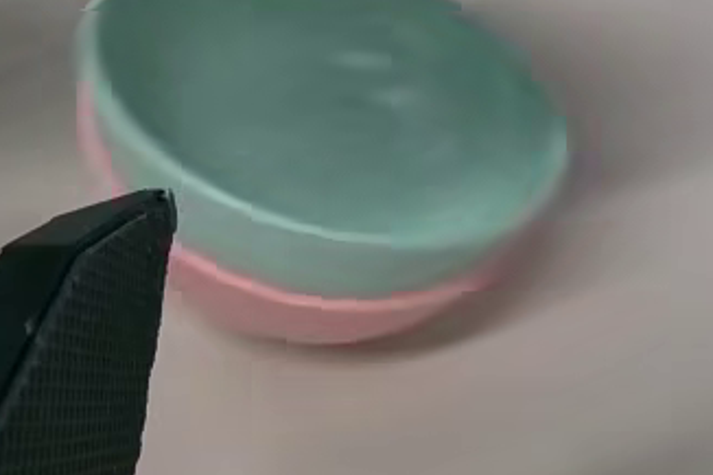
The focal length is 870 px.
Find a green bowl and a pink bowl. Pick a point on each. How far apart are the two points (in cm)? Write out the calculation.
Green bowl: at (351, 143), depth ≈ 28.0 cm
Pink bowl: at (263, 311), depth ≈ 21.3 cm
Gap across the image ≈ 4.4 cm
Depth gap = 28.0 - 21.3 = 6.7 cm
Distance = √(gap across the image² + depth gap²) = √(4.4² + 6.7²) = 8.0 cm
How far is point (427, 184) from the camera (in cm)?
26.7
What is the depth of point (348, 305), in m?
0.21
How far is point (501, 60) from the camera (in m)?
0.26
